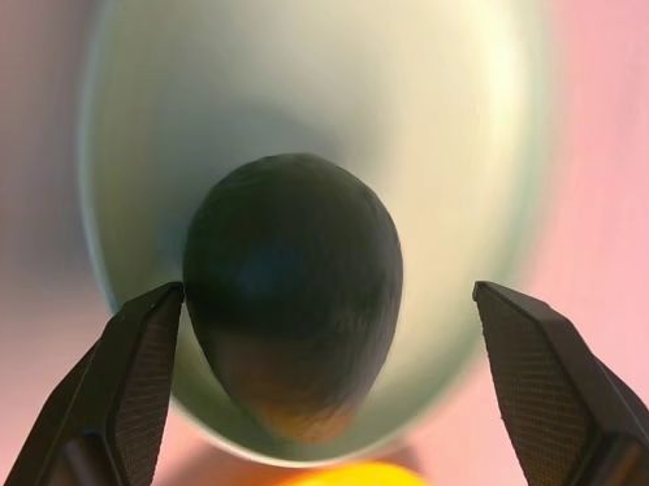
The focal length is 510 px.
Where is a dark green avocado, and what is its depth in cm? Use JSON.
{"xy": [293, 291], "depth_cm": 10.6}
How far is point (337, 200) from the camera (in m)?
0.110
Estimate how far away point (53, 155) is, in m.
0.118
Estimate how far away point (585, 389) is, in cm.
8.3
